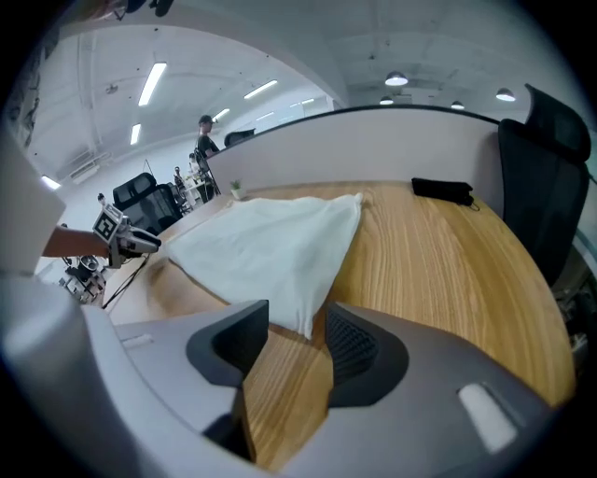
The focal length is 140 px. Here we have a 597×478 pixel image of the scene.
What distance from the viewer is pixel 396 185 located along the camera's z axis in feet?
1.258

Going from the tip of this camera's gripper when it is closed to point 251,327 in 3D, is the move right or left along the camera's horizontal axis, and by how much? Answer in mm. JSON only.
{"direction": "left", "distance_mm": 21}

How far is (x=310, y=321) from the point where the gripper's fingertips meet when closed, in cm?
4.6

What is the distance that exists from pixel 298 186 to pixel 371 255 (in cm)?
44.0

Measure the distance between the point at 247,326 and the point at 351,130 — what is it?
1.773ft

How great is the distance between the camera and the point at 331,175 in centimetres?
50.8

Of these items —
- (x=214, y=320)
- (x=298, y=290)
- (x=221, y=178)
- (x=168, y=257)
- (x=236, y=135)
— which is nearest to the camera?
(x=214, y=320)

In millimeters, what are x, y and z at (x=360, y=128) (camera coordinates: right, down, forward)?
(199, -337, 369)

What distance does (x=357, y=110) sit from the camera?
13.34 inches

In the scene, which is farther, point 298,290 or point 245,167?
point 245,167

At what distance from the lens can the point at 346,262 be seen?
193 mm

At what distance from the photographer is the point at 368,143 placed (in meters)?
0.387

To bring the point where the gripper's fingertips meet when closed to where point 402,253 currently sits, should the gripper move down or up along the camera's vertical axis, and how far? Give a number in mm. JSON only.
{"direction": "up", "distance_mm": 24}

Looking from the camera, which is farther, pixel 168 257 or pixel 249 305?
pixel 168 257

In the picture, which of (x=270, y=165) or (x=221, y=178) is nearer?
(x=270, y=165)

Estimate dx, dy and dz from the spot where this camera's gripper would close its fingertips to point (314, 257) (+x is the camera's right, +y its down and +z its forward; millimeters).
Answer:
(31, -19, 93)

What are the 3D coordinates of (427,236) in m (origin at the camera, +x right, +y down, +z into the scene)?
(0.219, 0.005, 0.190)

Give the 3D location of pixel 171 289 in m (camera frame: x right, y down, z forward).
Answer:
(-0.245, 0.109, 0.207)

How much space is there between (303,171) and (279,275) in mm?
477

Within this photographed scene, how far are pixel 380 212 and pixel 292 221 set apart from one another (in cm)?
19.2

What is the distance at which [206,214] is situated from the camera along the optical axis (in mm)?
551

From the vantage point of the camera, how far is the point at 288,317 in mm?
137

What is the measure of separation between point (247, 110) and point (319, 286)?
652.1cm

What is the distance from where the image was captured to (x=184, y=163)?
13.305ft

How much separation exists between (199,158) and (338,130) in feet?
6.999

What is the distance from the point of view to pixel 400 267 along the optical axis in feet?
0.535

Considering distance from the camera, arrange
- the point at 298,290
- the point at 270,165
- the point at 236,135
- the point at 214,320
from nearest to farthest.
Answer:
the point at 214,320 < the point at 298,290 < the point at 270,165 < the point at 236,135
